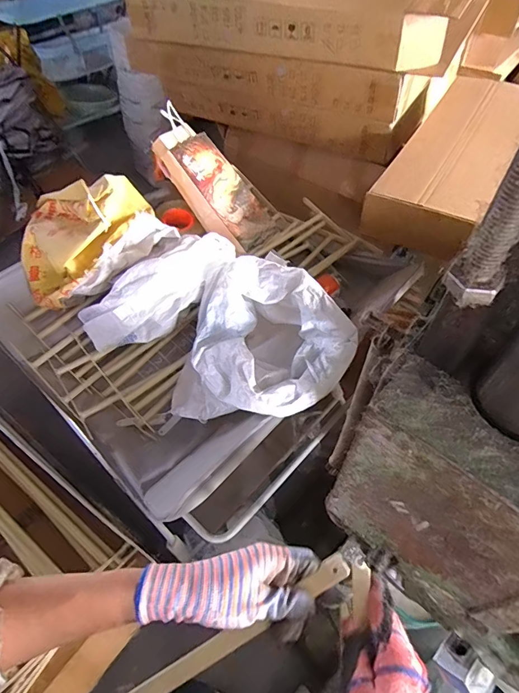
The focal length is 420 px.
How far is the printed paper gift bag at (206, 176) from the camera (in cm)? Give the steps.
Endpoints: (161, 110), (273, 233)
True size ≈ 38.6 cm
Apparent size = √((273 - 161)² + (233 - 110)²) = 166 px
Distance from the camera = focal length × true size / apparent size = 420 × 38.6 / 166 = 97.7 cm
